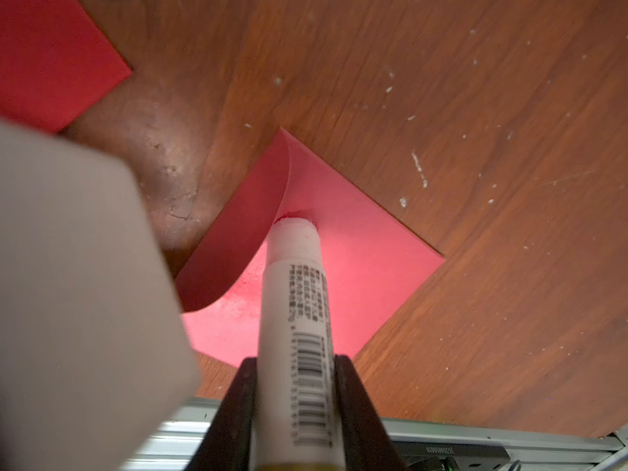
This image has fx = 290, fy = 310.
Suppose a calibration error shifted a marker from the white glue stick @ column 298, row 424 to the red envelope @ column 9, row 51. In which direction is the shift, left or right?
Answer: left
Which side of the white glue stick @ column 298, row 424 needs a block so the red envelope @ column 9, row 51 can't slide sideways into it, right or left, from the camera's view?
Answer: left
Scanning the photo from top to bottom, which of the red envelope @ column 9, row 51 or the white glue stick @ column 298, row 424 would you reach last?
Answer: the white glue stick
